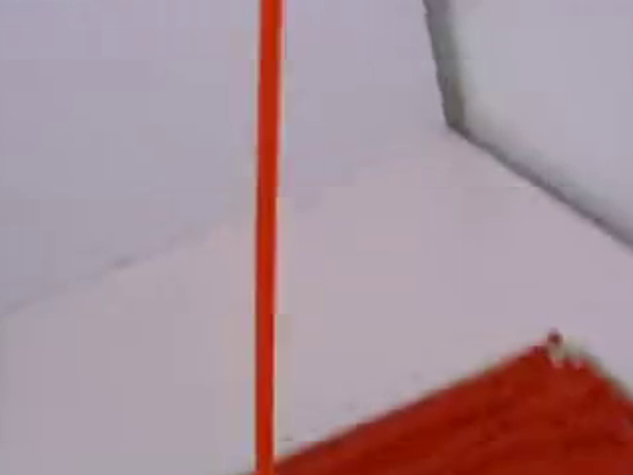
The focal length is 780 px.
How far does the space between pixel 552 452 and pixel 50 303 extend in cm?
58.4

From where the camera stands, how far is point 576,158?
79.0 centimetres

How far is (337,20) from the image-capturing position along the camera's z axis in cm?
89.2

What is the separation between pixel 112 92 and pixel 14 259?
223 millimetres

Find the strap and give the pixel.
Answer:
[265,171]

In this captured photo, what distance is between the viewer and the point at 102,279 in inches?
35.40

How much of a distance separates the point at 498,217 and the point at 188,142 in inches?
13.84

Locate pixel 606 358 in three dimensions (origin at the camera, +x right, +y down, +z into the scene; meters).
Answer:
(0.224, 0.094, 0.617)

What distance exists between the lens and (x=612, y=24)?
26.26 inches

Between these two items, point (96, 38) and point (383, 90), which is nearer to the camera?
point (96, 38)

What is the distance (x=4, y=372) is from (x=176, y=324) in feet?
0.62

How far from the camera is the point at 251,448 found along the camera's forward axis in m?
0.62

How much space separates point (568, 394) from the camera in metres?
0.58

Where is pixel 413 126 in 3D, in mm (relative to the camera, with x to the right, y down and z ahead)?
(118, -137, 981)

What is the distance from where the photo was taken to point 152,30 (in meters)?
0.82

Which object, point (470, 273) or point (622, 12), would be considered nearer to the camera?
point (622, 12)

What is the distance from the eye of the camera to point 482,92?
3.035ft

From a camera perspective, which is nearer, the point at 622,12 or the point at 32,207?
the point at 622,12
